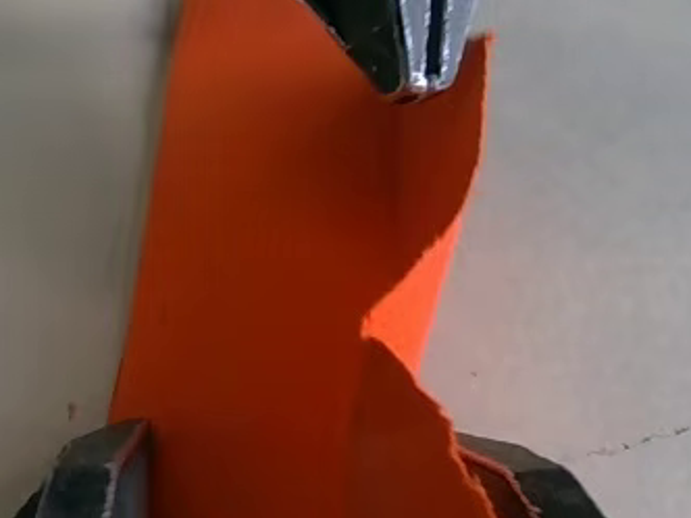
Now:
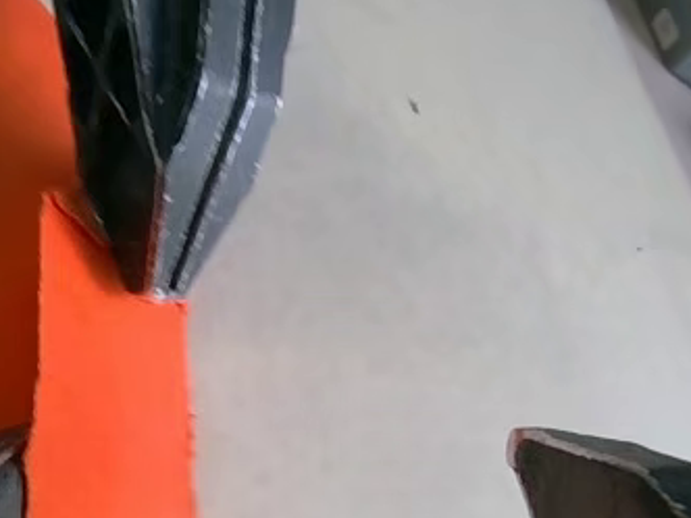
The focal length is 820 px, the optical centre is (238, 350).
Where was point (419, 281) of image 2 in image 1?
[624, 154]
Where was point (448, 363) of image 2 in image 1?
[672, 230]
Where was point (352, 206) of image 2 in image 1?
[533, 95]
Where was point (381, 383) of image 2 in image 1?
[594, 262]
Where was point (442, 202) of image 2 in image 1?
[640, 69]
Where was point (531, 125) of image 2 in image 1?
out of view
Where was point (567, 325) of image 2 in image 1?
out of view
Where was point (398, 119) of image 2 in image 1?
out of view
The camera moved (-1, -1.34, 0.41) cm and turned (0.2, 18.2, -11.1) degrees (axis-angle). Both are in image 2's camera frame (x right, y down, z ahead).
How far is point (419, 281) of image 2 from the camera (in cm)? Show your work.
In image 1: (624, 154)
Lens distortion: small
Corrected for the turn = (624, 154) rotated by (-0.2, -18.2, 11.1) degrees = (366, 222)
Disparity in y = 222 − 281 = -59 px
Pixels from centre = 222 − 350 = -128 px
Depth = (focal length × move down − pixels from centre × move ahead) / disparity = (820 × (-1.34) − (-128) × 0.41) / (-59) = (-1098.8 − (-52.48)) / (-59) = -1046.32 / (-59) = 17.7 cm
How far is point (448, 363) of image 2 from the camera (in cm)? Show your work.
In image 1: (672, 230)
Lens distortion: small
Corrected for the turn = (672, 230) rotated by (-0.2, -18.2, 11.1) degrees = (392, 299)
Disparity in y = 299 − 363 = -64 px
Pixels from centre = 299 − 350 = -51 px
Depth = (focal length × move down − pixels from centre × move ahead) / disparity = (820 × (-1.34) − (-51) × 0.41) / (-64) = (-1098.8 − (-20.91)) / (-64) = -1077.89 / (-64) = 16.8 cm
